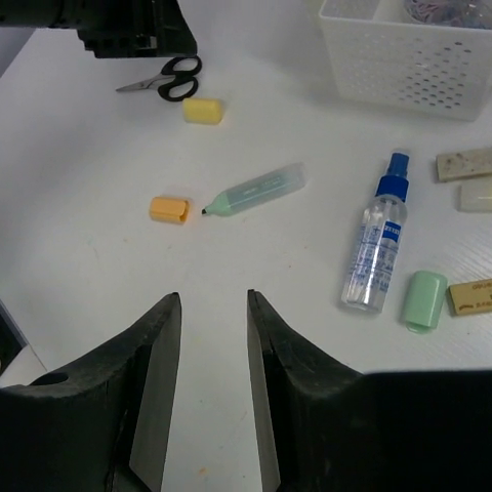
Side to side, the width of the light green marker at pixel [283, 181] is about 2.4cm.
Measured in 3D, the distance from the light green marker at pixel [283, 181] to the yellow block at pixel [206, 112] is 11.6cm.
